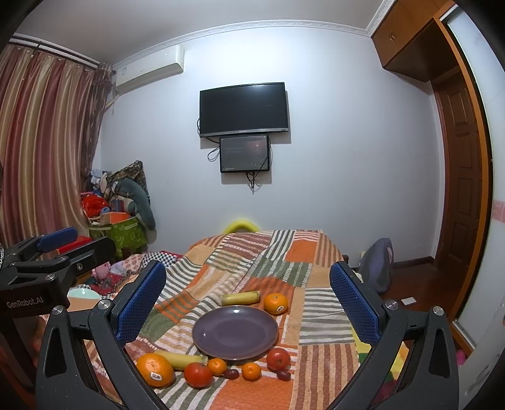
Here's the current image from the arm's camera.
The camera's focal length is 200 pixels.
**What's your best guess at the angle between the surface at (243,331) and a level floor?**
6 deg.

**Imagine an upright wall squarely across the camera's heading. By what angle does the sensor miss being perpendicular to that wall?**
78 deg.

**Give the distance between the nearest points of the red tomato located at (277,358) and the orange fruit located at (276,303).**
15cm.

